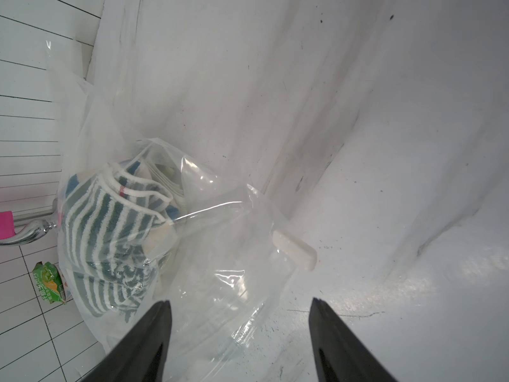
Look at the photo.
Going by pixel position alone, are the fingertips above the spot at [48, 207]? no
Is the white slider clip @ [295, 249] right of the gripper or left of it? right
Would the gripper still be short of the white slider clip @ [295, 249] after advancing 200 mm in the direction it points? no
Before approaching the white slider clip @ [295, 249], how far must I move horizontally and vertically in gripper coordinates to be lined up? 58 mm right, then 69 mm down
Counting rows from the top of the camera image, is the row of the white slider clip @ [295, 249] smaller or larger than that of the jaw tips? smaller
